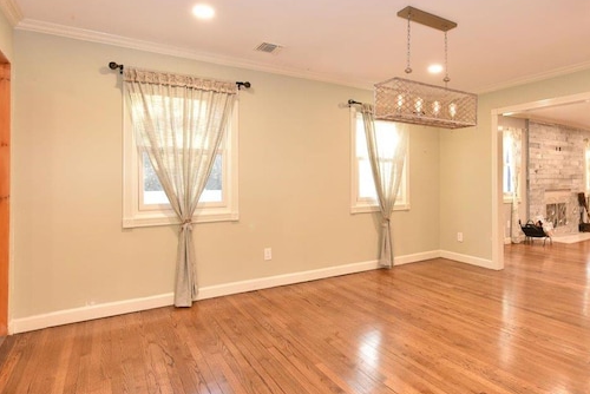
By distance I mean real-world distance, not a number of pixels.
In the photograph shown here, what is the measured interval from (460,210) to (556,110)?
3410 millimetres

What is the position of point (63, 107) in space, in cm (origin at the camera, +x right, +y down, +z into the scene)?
(-205, -80, 340)

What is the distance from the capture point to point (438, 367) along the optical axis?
2443 millimetres

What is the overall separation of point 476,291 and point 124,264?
3.76 metres

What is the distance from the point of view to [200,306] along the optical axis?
3830mm

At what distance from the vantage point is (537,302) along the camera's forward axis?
3.64 metres

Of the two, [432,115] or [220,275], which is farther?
[220,275]

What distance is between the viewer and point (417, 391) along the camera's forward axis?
7.17 ft

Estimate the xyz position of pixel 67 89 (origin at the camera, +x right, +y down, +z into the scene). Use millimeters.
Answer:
(-2019, -976, 3413)

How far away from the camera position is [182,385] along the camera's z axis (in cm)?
240

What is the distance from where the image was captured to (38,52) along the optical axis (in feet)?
10.9

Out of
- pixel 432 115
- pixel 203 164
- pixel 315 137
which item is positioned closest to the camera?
pixel 432 115

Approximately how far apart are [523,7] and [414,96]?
41.0 inches

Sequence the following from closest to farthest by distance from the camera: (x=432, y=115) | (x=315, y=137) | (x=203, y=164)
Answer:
(x=432, y=115) < (x=203, y=164) < (x=315, y=137)

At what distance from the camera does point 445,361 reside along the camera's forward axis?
2519 mm

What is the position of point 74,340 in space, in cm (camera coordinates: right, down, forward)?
(-175, 114, 313)

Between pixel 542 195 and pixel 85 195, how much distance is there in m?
8.45

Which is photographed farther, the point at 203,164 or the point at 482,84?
the point at 482,84

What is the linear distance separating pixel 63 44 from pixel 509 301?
16.4 ft

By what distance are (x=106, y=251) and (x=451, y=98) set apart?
139 inches

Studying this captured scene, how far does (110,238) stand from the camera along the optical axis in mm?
3615

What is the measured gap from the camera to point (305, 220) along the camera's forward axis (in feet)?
15.1
